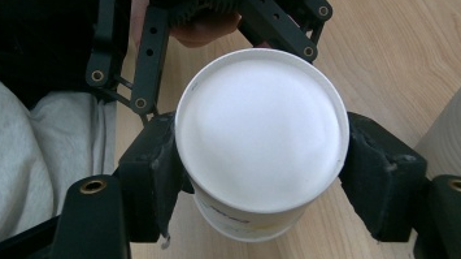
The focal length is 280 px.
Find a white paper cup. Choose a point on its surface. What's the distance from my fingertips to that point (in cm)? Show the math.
Where the fingertips would meet: pixel (258, 133), depth ≈ 11.2 cm
White paper cup: pixel (261, 125), depth ≈ 8.4 cm
Ahead = object depth - fingertip depth = 8.4 - 11.2 = -2.8 cm
Right of the fingertips ≈ -0.1 cm
Down from the fingertips ≈ -0.4 cm
Distance = sqrt(ahead^2 + right^2 + down^2) = sqrt((-2.8)^2 + (-0.1)^2 + (-0.4)^2) = 2.8 cm
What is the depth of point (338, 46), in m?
0.28
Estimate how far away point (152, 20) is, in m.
0.13
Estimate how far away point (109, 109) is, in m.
0.34
